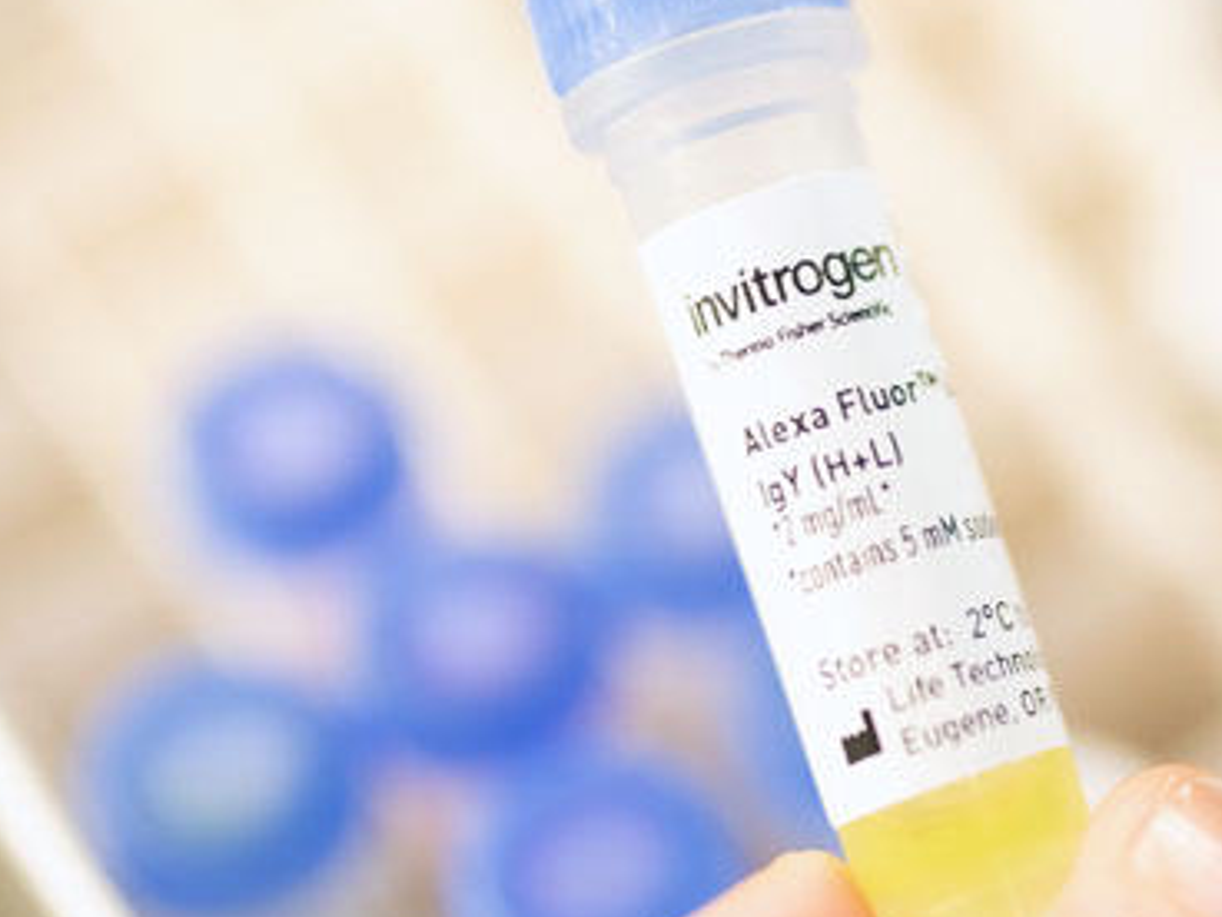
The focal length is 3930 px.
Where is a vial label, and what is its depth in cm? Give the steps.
Position in the image: (848, 490)
Endpoints: (755, 191), (948, 782)
Size in the image = √((948 - 755)² + (782 - 191)²) = 622 px
True size ≈ 2.4 cm
Depth = focal length × true size / size in the image = 3930 × 2.4 / 622 = 15.2 cm
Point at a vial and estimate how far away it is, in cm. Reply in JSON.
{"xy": [818, 410], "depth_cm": 14.9}
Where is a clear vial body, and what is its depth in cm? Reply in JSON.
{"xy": [755, 147], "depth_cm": 15.4}
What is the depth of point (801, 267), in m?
0.15
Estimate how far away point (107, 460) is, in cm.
22.5
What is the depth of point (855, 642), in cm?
14.9
